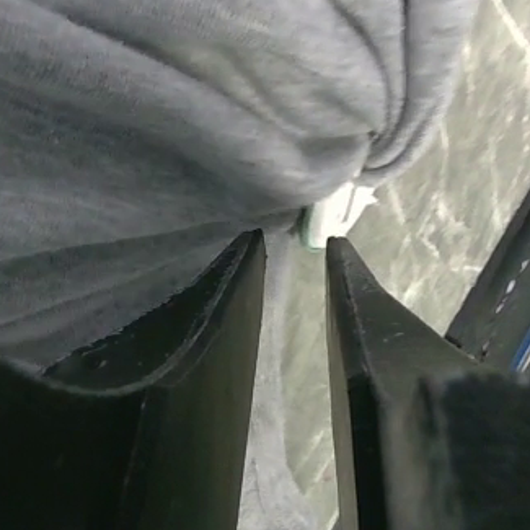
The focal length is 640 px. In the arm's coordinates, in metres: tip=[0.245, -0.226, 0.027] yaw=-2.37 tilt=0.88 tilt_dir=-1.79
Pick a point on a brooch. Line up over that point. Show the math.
Brooch: pixel (340, 216)
Where the gripper would land: (266, 233)
Gap right in the picture ≈ 0.022 m
Gap up in the picture ≈ -0.002 m
Picture right, in the arm's axes = (cos(yaw), sin(yaw)) = (cos(-2.37), sin(-2.37)) = (-0.717, -0.697)
Picture up, in the arm's axes = (-sin(yaw), cos(yaw)) = (0.697, -0.717)
Move = gap right × picture right + gap up × picture up = 0.022 × (-0.717, -0.697) + (-0.002) × (0.697, -0.717) = (-0.017, -0.014) m
Goal = tip + move = (0.245, -0.226) + (-0.017, -0.014) = (0.228, -0.240) m
Distance to move = √((-0.017)² + (-0.014)²) = 0.022 m
Lined up to begin with (within 0.02 m)? 0.022 ≥ 0.02, so no
